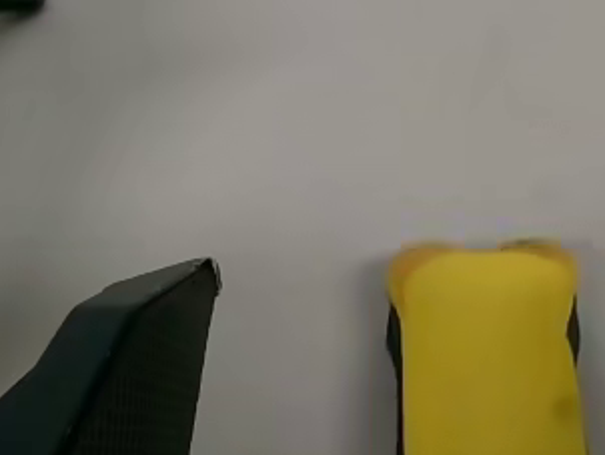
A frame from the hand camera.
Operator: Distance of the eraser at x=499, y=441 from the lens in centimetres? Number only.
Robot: 13.1
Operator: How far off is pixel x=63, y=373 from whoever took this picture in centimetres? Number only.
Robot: 7.2
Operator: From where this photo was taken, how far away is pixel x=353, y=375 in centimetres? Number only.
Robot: 15.9
